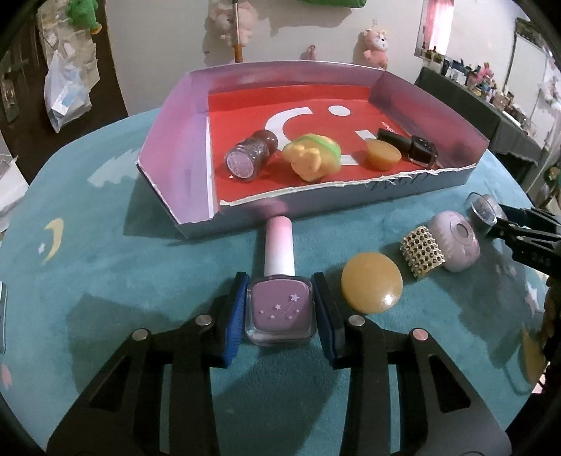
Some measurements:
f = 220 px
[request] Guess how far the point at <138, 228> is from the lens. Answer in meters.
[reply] approx. 0.149 meters
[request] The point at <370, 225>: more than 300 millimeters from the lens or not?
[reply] no
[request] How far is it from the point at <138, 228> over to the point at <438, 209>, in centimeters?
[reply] approx. 26.7 centimeters
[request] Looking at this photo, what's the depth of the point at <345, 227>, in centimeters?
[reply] approx. 15.2 centimeters
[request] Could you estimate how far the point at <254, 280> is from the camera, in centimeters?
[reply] approx. 11.0 centimeters
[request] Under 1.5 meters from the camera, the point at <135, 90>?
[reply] yes
